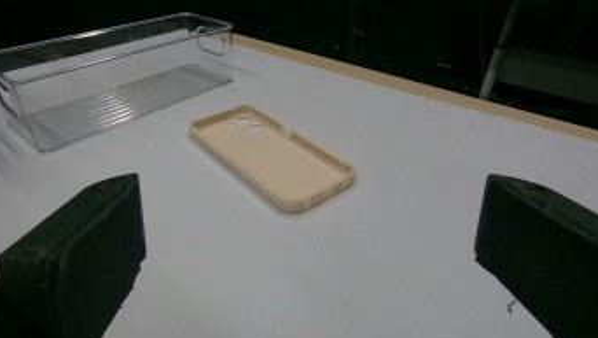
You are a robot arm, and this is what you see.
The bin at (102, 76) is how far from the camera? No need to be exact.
It's 0.37 metres away.
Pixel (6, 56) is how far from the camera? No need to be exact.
It's 0.38 metres away.
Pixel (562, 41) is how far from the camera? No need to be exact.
It's 1.50 metres away.
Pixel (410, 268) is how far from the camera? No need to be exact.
It's 0.26 metres away.
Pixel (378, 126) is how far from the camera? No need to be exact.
It's 0.42 metres away.
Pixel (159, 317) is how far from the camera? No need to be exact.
It's 0.21 metres away.
